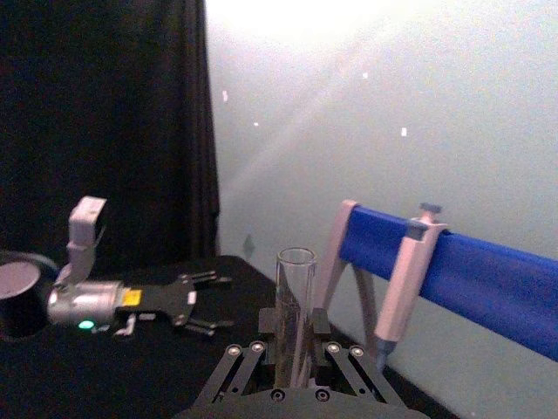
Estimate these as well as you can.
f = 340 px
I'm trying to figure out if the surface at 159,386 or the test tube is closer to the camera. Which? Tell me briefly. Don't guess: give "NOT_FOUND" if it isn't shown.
The closer one is the test tube.
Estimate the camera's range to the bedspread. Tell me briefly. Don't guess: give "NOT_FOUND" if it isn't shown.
NOT_FOUND
